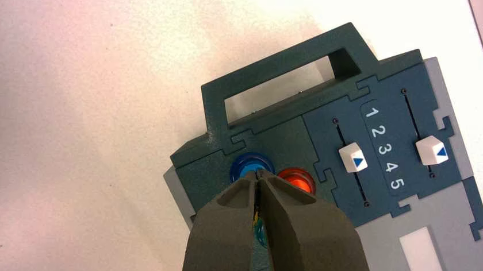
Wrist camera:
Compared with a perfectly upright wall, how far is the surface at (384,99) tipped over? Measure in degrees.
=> 89 deg.
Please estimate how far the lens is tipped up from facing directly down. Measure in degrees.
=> 7 deg.
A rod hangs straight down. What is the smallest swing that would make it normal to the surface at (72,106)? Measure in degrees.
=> 0 deg.
